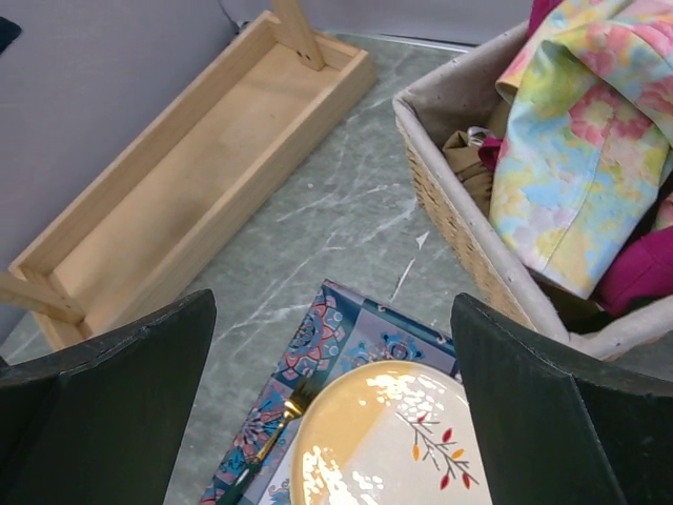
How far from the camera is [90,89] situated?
0.633 meters

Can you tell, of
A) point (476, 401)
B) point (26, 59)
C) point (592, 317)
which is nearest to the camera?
point (476, 401)

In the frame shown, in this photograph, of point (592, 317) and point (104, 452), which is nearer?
point (104, 452)

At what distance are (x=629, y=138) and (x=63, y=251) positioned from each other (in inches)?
28.50

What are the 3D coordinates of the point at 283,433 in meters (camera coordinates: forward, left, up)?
(0.439, 0.065, -0.196)

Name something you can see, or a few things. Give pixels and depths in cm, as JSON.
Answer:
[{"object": "yellow plate", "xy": [378, 442], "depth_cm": 40.4}]

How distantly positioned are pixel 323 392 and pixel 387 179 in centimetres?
27.4

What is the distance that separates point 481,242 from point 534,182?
0.171 feet

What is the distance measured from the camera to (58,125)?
0.612 m

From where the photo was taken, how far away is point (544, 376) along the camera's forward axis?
78 mm

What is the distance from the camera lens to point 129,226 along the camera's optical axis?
0.631 metres

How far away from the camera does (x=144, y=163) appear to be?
65.8 cm

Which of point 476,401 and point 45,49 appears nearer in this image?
point 476,401

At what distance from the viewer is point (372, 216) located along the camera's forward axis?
52.2 centimetres

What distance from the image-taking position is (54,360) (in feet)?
0.277

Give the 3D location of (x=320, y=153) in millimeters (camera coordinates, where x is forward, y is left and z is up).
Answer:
(589, 34, 138)

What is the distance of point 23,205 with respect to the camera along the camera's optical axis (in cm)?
61.2

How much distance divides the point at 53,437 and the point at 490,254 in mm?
260
